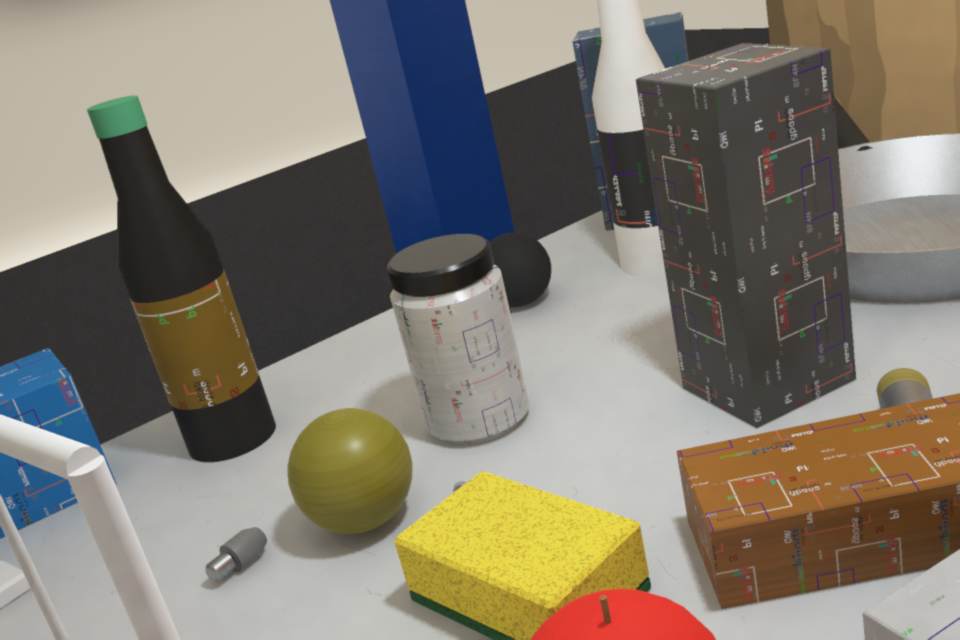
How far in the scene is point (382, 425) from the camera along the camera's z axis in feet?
1.768

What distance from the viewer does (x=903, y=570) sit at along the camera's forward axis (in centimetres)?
43.6

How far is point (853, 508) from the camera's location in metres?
0.423

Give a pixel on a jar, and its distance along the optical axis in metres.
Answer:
(458, 338), 0.582 metres

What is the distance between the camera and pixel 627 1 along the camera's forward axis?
72.3 centimetres

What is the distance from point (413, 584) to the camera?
0.483m

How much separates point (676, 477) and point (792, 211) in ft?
0.496

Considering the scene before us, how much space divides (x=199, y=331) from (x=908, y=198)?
552 mm

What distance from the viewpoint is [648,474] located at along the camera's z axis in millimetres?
547

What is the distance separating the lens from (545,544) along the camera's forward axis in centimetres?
44.8

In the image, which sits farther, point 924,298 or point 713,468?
point 924,298

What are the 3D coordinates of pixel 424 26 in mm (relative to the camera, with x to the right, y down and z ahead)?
(-138, -732, 2560)

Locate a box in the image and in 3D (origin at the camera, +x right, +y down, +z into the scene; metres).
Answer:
[752,225], at (0.139, -0.048, 0.523)

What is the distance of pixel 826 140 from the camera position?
0.529 m

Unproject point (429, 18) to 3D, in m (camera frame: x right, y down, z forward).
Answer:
(-0.126, -0.753, 2.563)

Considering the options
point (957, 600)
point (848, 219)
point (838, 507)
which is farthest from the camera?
point (848, 219)

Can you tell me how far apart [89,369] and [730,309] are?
10.118ft

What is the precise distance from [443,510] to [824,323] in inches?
9.34
